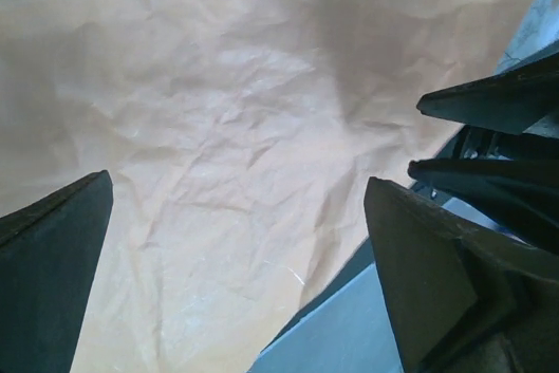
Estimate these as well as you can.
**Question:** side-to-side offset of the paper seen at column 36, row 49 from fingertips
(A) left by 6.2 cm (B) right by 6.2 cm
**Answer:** (A) left by 6.2 cm

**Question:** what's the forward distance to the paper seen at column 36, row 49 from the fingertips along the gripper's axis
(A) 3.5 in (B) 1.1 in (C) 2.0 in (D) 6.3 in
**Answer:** (B) 1.1 in

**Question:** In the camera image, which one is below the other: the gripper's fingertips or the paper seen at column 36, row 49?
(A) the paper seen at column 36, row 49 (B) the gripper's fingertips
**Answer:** (B) the gripper's fingertips

